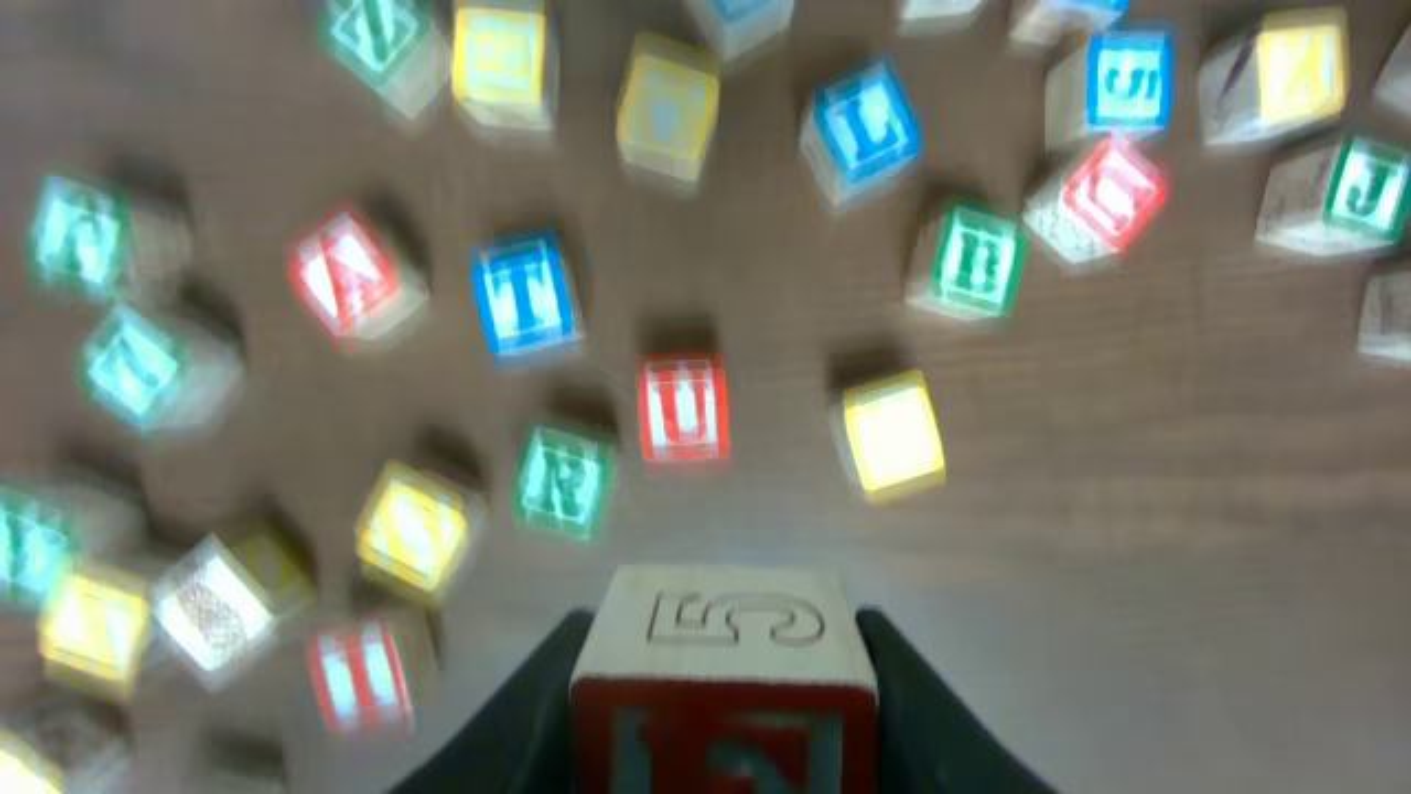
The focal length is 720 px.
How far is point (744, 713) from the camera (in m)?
0.068
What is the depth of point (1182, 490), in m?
0.284
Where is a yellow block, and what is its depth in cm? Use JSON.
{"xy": [1301, 45], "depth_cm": 24.8}
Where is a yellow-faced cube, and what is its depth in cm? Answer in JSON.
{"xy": [669, 106], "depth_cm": 24.1}
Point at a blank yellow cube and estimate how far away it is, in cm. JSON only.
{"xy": [95, 620], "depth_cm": 24.0}
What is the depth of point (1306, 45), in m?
0.248
